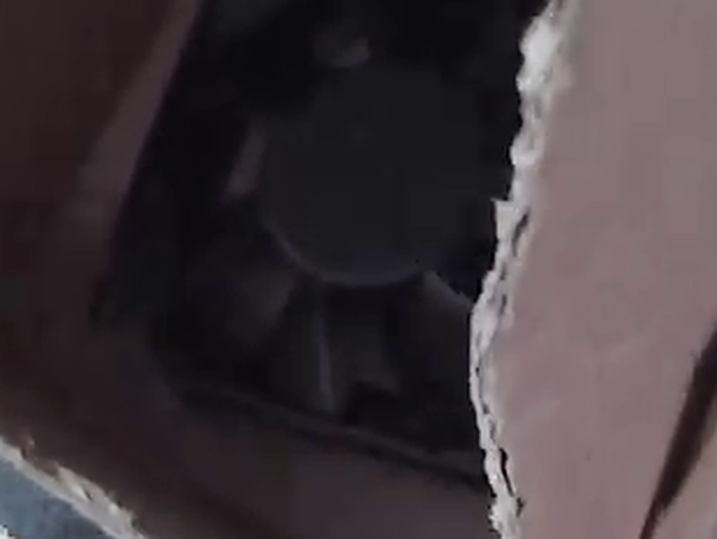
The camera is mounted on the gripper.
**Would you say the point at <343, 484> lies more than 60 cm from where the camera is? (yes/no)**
No.

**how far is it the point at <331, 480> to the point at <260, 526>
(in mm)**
It comes to 17 mm.

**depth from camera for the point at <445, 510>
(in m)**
Estimated at 0.243 m.

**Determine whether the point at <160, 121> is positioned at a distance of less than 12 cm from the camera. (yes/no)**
No.

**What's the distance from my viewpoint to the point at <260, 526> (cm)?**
Its depth is about 24.9 cm.

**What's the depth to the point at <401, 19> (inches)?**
Looks like 10.0 in.

